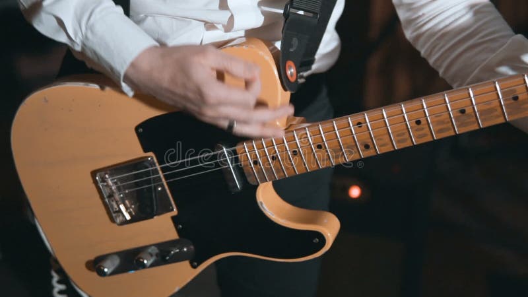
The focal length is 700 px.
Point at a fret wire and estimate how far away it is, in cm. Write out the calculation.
Pixel: (326, 144)
Edge pixels: (319, 123), (333, 165)
Apparent size = sqrt((333 - 319)^2 + (165 - 123)^2) = 44 px
Real size: about 5.1 cm
Distance = focal length * real size / apparent size = 700 * 5.1 / 44 = 81.1 cm
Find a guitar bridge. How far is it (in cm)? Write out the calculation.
Pixel: (133, 191)
Edge pixels: (96, 180), (172, 203)
Apparent size = sqrt((172 - 96)^2 + (203 - 180)^2) = 79 px
Real size: about 10.2 cm
Distance = focal length * real size / apparent size = 700 * 10.2 / 79 = 90.4 cm
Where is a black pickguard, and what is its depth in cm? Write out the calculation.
Pixel: (215, 197)
Edge pixels: (145, 121), (276, 257)
Apparent size = sqrt((276 - 145)^2 + (257 - 121)^2) = 189 px
Real size: about 23.7 cm
Distance = focal length * real size / apparent size = 700 * 23.7 / 189 = 87.8 cm
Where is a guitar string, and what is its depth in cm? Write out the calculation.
Pixel: (280, 144)
Edge pixels: (111, 177), (517, 85)
Apparent size = sqrt((517 - 111)^2 + (177 - 85)^2) = 416 px
Real size: about 50.0 cm
Distance = focal length * real size / apparent size = 700 * 50.0 / 416 = 84.1 cm
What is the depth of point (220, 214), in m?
0.892
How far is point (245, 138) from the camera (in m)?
0.844
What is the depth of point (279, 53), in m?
0.833
